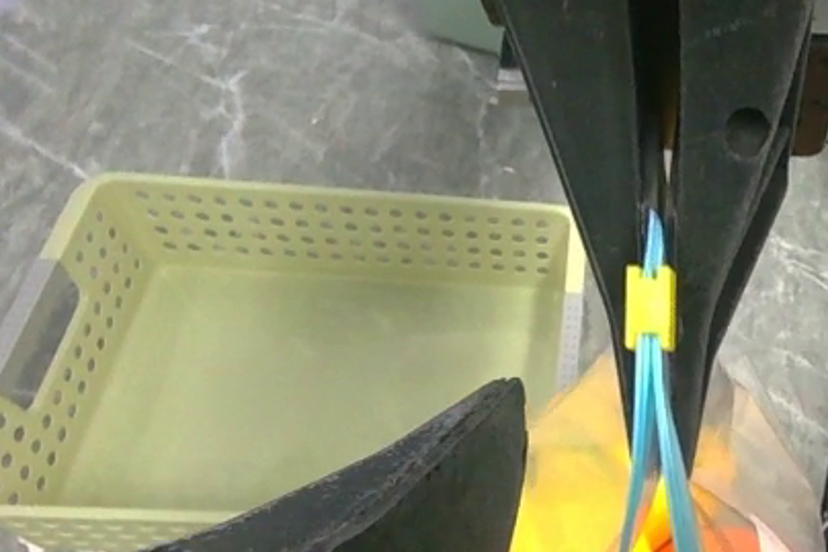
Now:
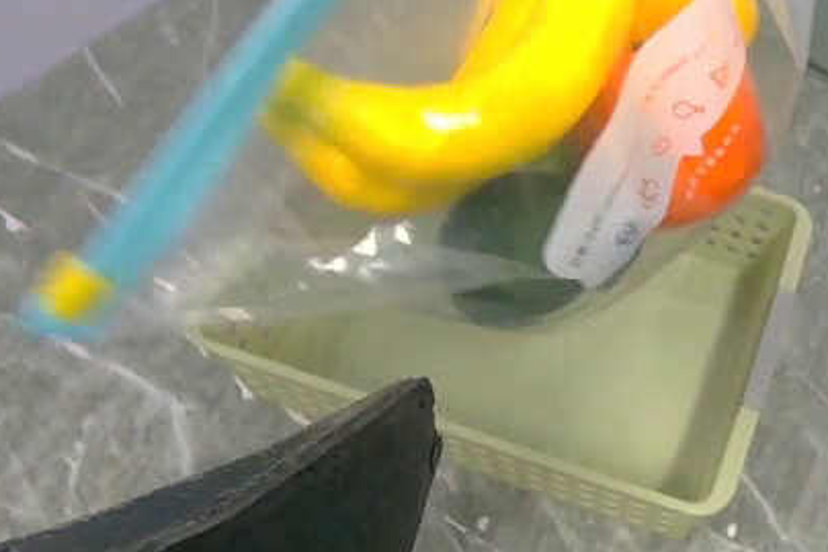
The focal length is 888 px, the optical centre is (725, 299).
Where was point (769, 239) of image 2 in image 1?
[552, 249]
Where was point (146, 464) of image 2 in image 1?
out of view
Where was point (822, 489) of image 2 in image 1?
hidden
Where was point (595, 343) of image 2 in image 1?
[405, 396]
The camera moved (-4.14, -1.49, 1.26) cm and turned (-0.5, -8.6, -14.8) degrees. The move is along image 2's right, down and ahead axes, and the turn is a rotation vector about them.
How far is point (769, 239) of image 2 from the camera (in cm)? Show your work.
In image 1: (552, 249)
Lens distortion: small
With the camera's turn undone = (552, 249) rotated by (0.5, 8.6, 14.8) degrees = (705, 217)
Shift in x = 705 - 769 = -64 px
Pixels from centre = 705 - 725 = -20 px
Depth = (focal length * move right - pixels from centre * move ahead) / shift = (888 * (-4.14) - (-20) * 1.26) / (-64) = (-3676.32 - (-25.2)) / (-64) = -3651.12 / (-64) = 57.0 cm
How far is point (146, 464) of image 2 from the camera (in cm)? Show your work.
In image 1: out of view, so can't triangulate
Estimated depth: about 48.8 cm
